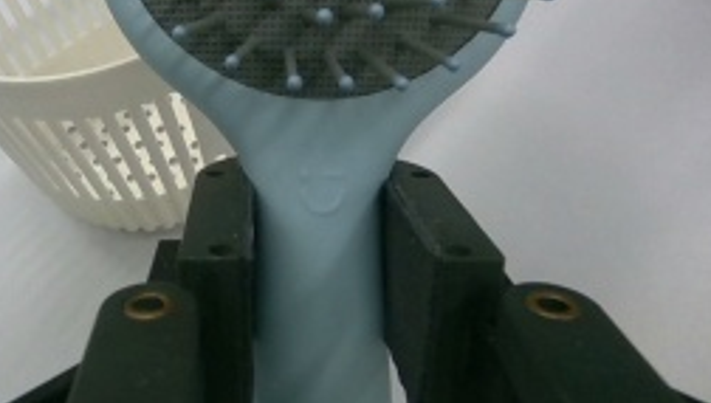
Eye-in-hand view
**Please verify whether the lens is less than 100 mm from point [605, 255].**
No

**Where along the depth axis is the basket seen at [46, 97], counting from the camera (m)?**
Around 0.154 m

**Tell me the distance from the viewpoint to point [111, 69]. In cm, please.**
Around 15.0 cm

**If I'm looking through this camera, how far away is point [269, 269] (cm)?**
Around 9.1 cm

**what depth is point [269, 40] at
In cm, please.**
Around 8.4 cm

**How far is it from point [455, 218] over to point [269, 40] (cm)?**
Around 3.6 cm

